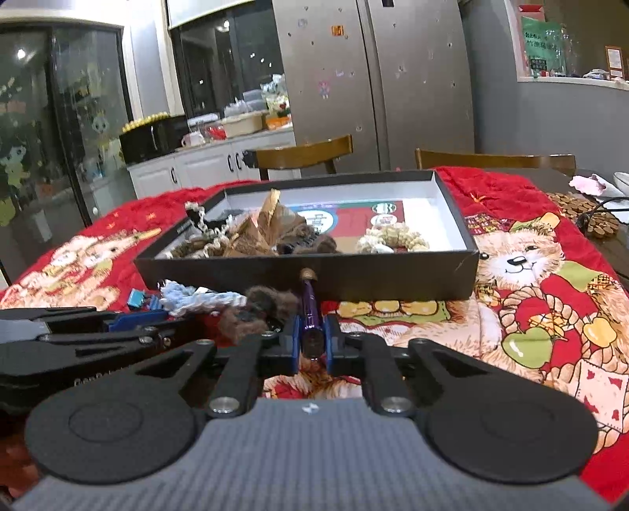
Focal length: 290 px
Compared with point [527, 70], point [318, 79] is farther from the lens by 488 millimeters.
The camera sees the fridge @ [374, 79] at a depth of 1204 millimeters.
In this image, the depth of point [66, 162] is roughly 1377 millimeters.
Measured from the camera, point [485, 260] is 237 millimeters away.
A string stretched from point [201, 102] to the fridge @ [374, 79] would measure 1570 millimeters.
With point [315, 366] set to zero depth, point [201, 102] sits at 1930 millimeters.
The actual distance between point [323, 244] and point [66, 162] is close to 2078 millimeters.
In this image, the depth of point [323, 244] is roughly 242 millimeters.
